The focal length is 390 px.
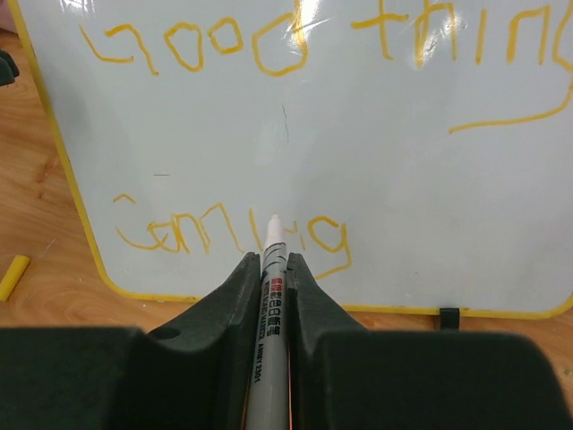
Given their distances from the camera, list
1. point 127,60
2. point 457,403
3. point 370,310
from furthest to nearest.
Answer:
point 370,310, point 127,60, point 457,403

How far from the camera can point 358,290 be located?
0.274m

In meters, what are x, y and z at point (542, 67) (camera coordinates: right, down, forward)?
(0.131, -0.075, 0.193)

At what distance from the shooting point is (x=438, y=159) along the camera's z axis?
8.77 inches

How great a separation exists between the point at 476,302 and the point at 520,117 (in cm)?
12.8

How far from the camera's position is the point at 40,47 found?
22.8 cm

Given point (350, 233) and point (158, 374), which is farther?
point (350, 233)

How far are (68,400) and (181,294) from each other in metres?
0.281

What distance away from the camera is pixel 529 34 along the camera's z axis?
187 millimetres

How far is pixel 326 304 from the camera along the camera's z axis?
9.6 cm

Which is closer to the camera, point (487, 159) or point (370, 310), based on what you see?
point (487, 159)

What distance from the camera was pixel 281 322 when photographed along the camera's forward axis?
0.107 m

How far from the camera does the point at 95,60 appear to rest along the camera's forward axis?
0.743 feet

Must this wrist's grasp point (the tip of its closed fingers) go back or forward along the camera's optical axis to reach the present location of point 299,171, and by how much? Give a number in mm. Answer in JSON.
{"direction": "forward", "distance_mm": 90}

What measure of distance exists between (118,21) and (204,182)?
104mm

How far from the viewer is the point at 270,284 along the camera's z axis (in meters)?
0.124

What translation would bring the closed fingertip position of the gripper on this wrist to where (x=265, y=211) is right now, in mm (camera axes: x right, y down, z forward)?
(-10, -21, 107)

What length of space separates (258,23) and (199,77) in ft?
0.150

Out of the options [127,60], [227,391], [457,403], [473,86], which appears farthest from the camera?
[127,60]

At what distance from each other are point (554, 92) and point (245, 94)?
0.545ft

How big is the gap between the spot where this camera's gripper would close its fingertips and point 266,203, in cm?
10.8

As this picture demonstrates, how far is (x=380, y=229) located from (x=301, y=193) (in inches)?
2.25

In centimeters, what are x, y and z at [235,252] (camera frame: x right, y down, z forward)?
(-3.6, 2.6, 27.5)

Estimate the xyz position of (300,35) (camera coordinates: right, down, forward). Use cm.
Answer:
(0.8, -9.6, 20.3)

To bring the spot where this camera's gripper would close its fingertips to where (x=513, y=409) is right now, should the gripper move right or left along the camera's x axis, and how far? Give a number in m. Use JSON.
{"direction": "right", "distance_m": 0.022}

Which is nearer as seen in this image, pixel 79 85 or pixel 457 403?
pixel 457 403

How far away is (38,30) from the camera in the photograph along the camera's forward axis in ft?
0.732
